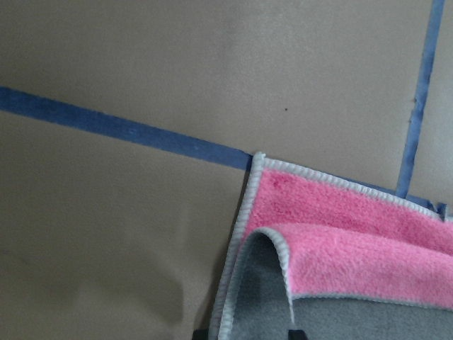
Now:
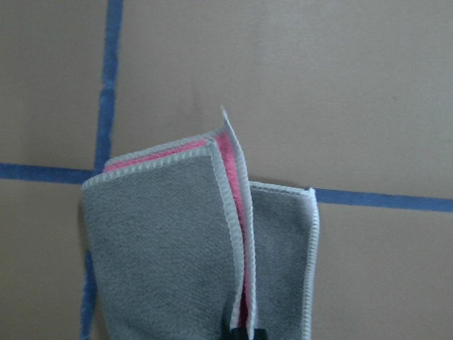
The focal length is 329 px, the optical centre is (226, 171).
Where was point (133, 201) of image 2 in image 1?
out of view
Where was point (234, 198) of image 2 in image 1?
out of view
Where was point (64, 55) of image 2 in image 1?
[386, 66]
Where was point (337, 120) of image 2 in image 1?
out of view
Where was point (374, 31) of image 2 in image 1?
out of view
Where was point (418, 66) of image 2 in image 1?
out of view
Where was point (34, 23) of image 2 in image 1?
[367, 26]
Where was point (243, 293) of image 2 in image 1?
out of view
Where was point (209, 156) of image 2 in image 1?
out of view
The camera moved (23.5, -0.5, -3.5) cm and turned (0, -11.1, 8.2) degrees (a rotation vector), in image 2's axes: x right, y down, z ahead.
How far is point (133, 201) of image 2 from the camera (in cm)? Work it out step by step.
In image 1: out of view, so can't triangulate
Depth by eye ≈ 20.1 cm
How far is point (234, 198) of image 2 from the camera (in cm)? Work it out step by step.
In image 1: out of view, so can't triangulate
Depth by eye ≈ 19.3 cm
